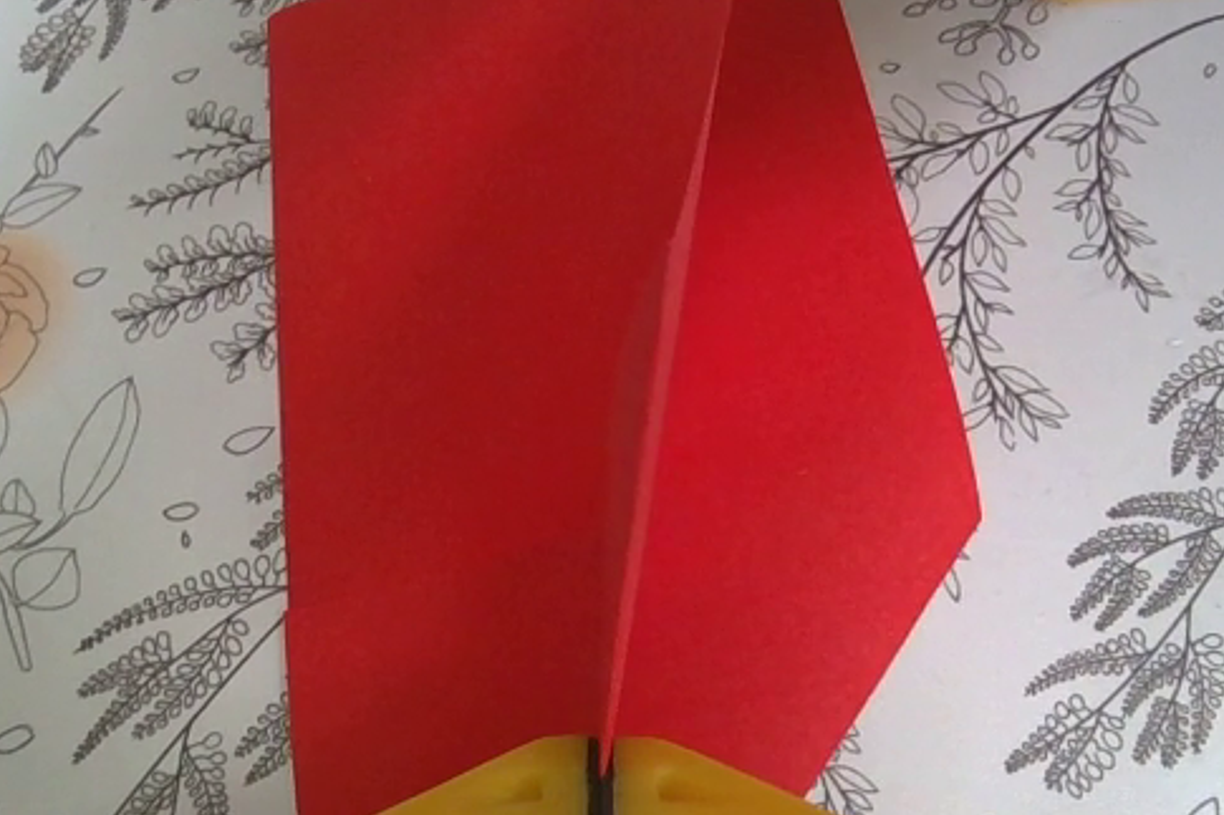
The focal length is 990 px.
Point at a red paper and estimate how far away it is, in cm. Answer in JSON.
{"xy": [498, 155], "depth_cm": 15.0}
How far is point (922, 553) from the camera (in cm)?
13.2
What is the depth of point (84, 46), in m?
0.160
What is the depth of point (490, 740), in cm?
12.3
